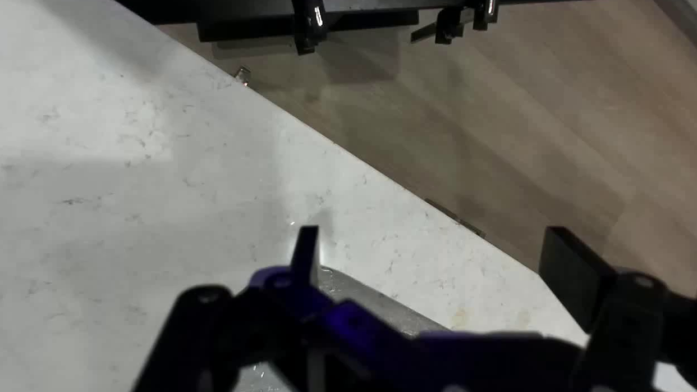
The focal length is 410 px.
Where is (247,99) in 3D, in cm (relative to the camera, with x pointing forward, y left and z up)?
(32.7, 8.0, 7.6)

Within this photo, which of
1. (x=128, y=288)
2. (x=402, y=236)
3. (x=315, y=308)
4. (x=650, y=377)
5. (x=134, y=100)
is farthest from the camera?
(x=402, y=236)

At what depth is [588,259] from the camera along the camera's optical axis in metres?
0.130

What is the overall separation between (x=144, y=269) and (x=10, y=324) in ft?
0.343

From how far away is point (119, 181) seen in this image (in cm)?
31.7

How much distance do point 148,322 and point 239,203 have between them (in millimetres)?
126

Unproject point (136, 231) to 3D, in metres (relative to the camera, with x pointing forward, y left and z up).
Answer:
(0.328, 0.168, -0.028)

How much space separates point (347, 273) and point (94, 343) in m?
0.217

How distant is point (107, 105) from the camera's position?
0.304m

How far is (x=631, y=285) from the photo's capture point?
4.47 inches

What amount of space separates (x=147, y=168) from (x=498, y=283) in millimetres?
348

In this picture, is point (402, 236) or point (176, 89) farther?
point (402, 236)

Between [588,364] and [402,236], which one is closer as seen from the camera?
[588,364]

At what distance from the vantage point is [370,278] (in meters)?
0.388

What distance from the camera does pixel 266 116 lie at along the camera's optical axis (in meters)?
0.334

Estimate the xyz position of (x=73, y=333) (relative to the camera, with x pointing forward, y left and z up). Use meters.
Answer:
(0.334, 0.222, -0.111)

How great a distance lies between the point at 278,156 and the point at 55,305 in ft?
0.689

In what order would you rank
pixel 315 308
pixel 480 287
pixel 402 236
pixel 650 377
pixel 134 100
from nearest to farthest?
1. pixel 650 377
2. pixel 315 308
3. pixel 134 100
4. pixel 402 236
5. pixel 480 287

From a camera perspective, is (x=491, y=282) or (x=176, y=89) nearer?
(x=176, y=89)

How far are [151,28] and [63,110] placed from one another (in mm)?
86

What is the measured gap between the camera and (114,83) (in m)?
0.302

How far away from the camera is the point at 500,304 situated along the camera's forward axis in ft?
1.422

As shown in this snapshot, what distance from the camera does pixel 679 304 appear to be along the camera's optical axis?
113mm
